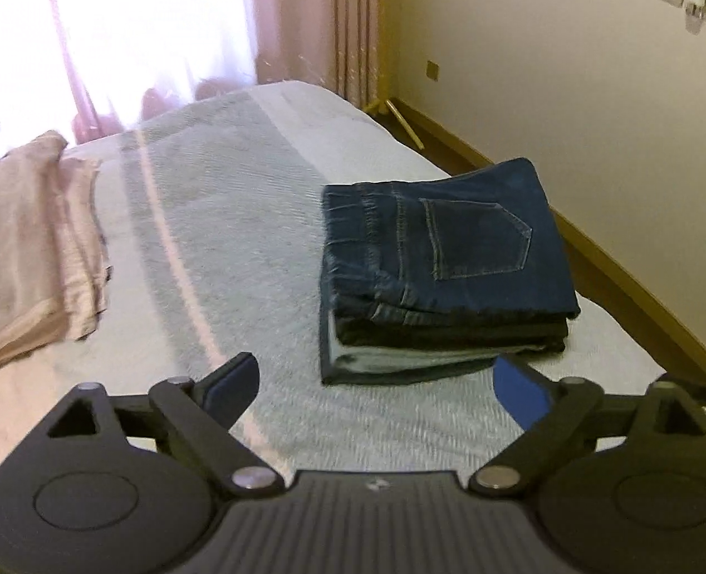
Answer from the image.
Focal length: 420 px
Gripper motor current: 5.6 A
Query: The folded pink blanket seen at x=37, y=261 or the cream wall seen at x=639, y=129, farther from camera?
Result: cream wall
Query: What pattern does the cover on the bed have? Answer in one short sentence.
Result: It has wide grey and pale bands with a thin pink stripe.
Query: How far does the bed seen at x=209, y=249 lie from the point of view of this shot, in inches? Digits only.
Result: 28.6
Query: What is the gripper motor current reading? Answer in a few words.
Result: 5.6 A
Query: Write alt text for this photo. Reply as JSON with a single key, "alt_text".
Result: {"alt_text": "A robot gripper in front of a stack of folded clothes, with dark blue jeans on top, on a bed near a curtained window."}
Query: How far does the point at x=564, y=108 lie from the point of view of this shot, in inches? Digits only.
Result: 48.0
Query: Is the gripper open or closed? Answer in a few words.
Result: It is open.
